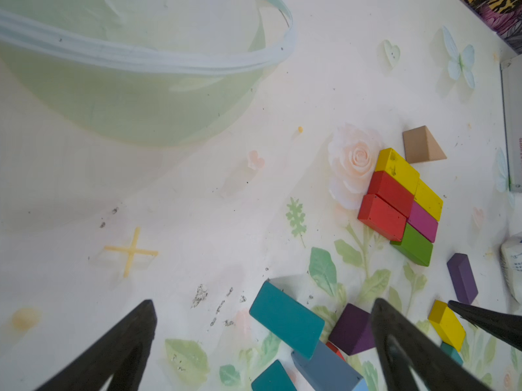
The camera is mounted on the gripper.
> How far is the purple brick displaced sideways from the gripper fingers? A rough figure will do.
right 281mm
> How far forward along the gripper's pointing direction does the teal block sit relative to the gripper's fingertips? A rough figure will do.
approx. 53mm
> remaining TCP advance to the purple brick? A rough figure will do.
approx. 162mm
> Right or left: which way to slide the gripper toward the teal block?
right
